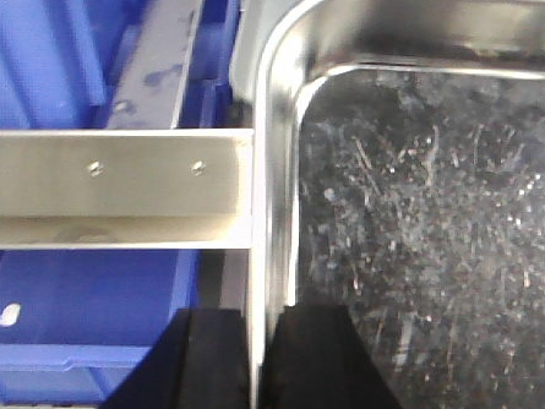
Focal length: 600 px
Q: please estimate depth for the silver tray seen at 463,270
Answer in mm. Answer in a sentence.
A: Seen from the camera, the silver tray seen at 463,270 lies at a depth of 190 millimetres.
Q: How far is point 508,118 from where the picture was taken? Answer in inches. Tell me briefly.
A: Along the camera's viewing axis, point 508,118 is 7.8 inches out.
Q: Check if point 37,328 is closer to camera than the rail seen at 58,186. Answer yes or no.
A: no
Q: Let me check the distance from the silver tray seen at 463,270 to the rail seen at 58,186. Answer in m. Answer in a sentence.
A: The rail seen at 58,186 lies at a distance from the silver tray seen at 463,270 of about 0.264 metres.
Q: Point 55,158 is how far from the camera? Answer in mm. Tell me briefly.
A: The depth of point 55,158 is 361 millimetres.
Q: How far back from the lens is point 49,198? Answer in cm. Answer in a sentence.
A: The estimated depth of point 49,198 from the camera is 37.4 centimetres.
